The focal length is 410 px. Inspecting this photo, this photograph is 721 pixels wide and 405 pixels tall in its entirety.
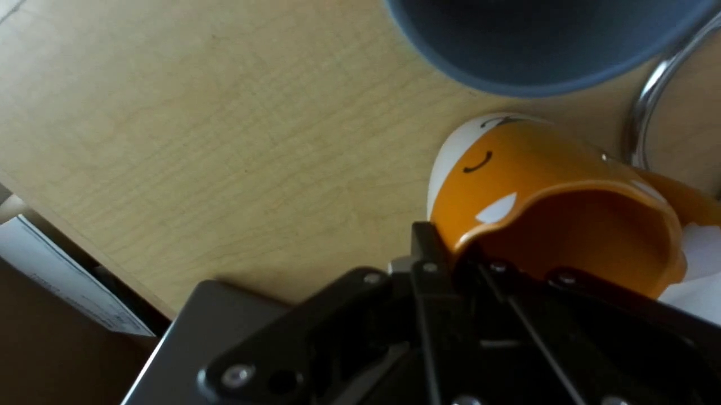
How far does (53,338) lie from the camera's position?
0.829 metres

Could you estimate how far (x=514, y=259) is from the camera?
193mm

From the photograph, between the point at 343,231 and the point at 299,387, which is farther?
the point at 343,231

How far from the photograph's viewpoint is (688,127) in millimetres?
213

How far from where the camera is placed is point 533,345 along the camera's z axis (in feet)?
0.295

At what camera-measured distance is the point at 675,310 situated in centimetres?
10.6

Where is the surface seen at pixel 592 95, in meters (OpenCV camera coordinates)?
(0.114, -0.054, 0.206)

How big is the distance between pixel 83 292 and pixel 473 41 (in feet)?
2.798

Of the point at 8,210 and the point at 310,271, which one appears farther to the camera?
the point at 8,210

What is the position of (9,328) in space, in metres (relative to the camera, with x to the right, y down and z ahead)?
(-0.659, 0.231, 0.770)

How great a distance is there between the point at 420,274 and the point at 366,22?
12.7 centimetres

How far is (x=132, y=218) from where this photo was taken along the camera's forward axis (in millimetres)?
276

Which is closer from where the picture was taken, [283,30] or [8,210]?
[283,30]

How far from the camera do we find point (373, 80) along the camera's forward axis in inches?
8.19

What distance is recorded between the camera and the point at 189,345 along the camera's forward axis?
0.831 ft

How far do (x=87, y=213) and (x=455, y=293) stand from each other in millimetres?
269

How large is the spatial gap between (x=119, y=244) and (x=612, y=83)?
31.9cm

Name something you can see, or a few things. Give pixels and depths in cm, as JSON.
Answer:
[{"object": "cup", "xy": [521, 152], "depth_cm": 14.4}]
